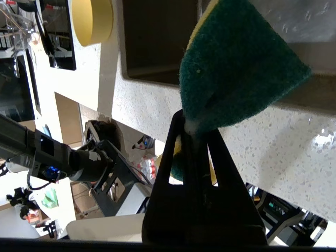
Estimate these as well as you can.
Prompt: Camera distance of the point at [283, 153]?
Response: Maybe 23cm.

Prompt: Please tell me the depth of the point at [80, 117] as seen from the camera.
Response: The depth is 329cm.

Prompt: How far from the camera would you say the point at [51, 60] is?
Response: It's roughly 89cm from the lens.

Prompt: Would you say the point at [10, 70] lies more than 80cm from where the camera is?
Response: Yep.

